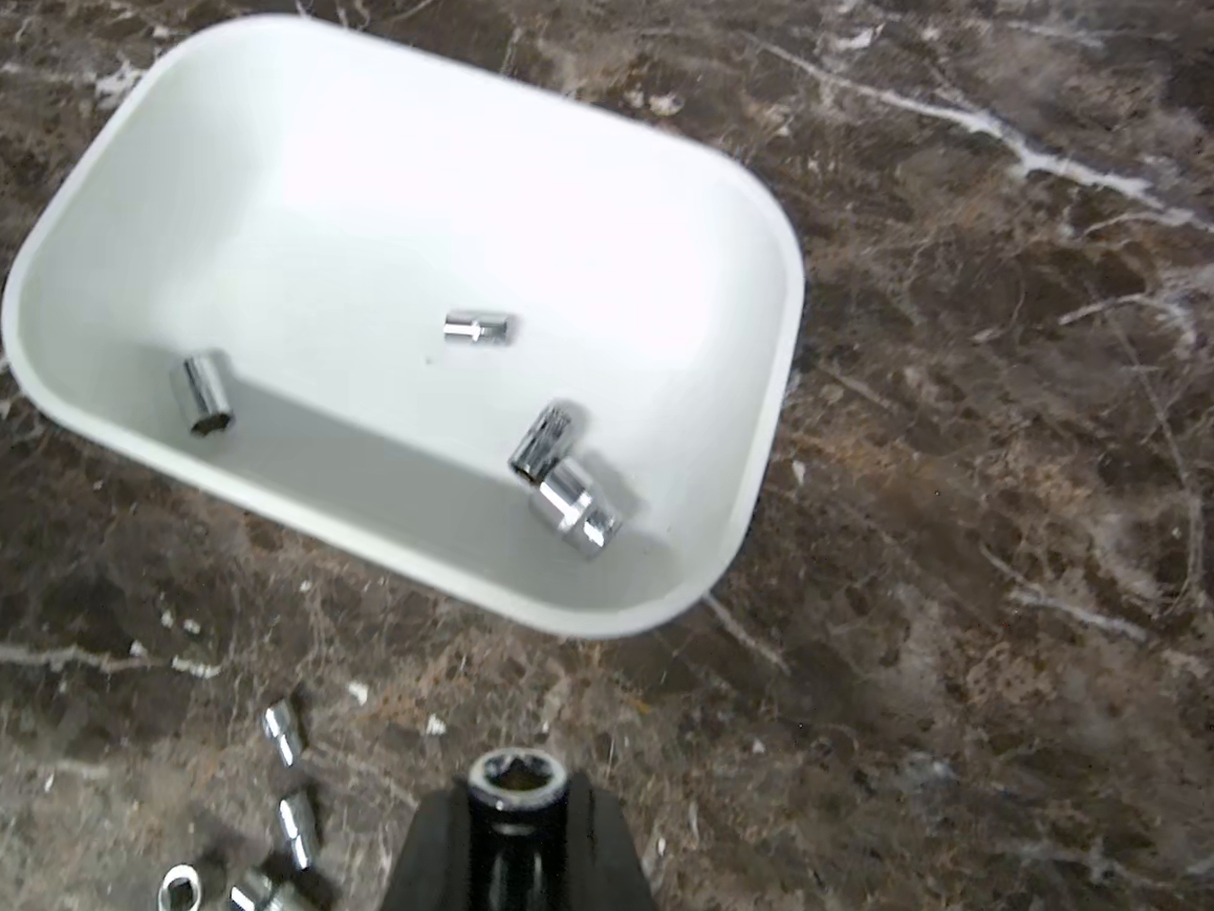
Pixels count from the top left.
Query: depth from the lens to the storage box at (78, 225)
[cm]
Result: About 23.9 centimeters
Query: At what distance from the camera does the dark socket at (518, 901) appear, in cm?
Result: About 8.2 centimeters
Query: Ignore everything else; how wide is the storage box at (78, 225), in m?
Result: About 0.239 meters
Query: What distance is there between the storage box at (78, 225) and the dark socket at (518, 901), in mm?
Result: About 242 millimeters
